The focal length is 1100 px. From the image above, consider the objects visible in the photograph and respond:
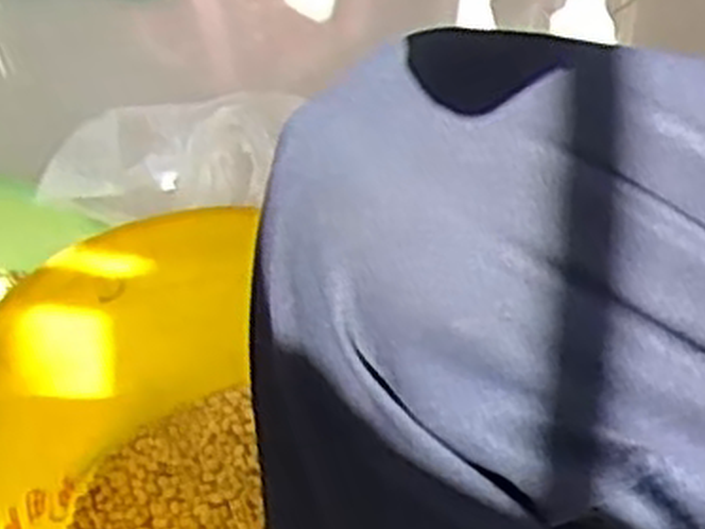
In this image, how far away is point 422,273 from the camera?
0.27 m

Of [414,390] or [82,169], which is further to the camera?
[82,169]

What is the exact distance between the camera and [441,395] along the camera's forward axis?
285 millimetres

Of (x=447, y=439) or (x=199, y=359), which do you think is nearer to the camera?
(x=447, y=439)

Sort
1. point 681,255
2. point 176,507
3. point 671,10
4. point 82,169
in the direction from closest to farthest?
point 681,255 < point 176,507 < point 82,169 < point 671,10

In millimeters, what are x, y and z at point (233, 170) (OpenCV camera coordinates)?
(-86, -68, 795)

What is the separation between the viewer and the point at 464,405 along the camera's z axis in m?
0.28

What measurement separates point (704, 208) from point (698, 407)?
0.05 meters

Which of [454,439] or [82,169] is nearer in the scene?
[454,439]

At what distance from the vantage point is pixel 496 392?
28.2 cm

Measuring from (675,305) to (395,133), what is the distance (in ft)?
0.27

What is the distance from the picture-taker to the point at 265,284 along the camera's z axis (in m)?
0.31

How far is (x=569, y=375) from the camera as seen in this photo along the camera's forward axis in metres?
0.28

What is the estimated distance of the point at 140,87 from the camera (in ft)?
3.70

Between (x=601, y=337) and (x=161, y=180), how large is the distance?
0.59 meters

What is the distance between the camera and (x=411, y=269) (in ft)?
0.88

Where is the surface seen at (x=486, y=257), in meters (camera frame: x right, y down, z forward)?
(0.033, -0.002, 0.265)

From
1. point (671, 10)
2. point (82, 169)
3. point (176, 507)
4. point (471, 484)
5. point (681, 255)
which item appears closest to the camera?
point (681, 255)

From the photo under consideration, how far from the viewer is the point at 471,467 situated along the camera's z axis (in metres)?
0.29

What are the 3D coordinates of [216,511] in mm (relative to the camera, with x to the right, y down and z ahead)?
(-82, 148, 668)

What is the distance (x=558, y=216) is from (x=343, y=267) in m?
0.06

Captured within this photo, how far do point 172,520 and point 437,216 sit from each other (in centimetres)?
44.9

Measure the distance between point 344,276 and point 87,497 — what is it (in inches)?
17.99
